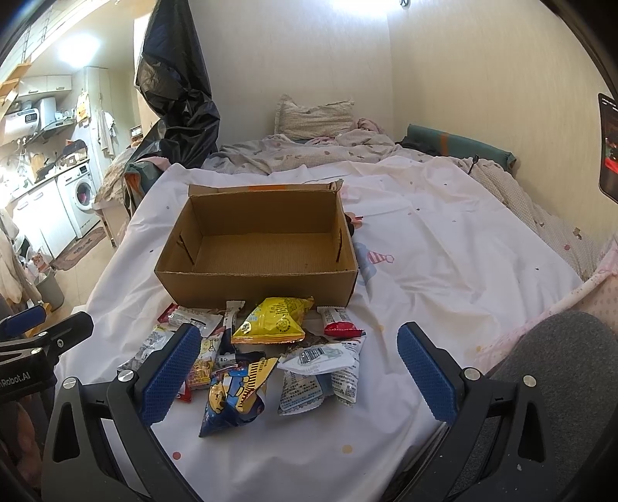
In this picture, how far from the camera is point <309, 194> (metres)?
0.41 meters
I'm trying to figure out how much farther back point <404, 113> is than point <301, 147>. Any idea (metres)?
0.35 meters
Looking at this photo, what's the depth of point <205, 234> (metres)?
0.48 meters
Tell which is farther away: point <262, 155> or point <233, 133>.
point <233, 133>
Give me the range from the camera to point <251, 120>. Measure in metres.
1.52 meters
